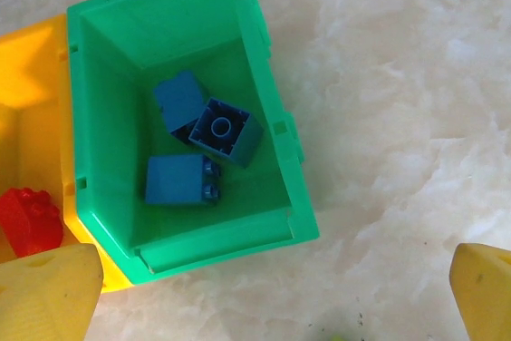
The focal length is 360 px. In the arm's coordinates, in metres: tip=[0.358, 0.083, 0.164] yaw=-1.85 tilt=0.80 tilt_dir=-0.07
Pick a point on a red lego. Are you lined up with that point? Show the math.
Red lego: at (25, 219)
Going straight down, the gripper lands at: (325, 254)
Offset right in the picture ~ -0.203 m
Offset up in the picture ~ 0.024 m
Picture right, in the arm's axes = (cos(yaw), sin(yaw)) = (cos(-1.85), sin(-1.85)) = (-0.276, -0.961)
Picture up, in the arm's axes = (-sin(yaw), cos(yaw)) = (0.961, -0.276)
Move = offset right * picture right + offset up * picture up = -0.203 * (-0.276, -0.961) + 0.024 * (0.961, -0.276) = (0.079, 0.188) m
New position = tip + move = (0.358, 0.083) + (0.079, 0.188) = (0.437, 0.271) m
Length of the move = sqrt(0.079**2 + 0.188**2) = 0.204 m
Lined up (within 0.02 m)? 0.204 >= 0.02, so no
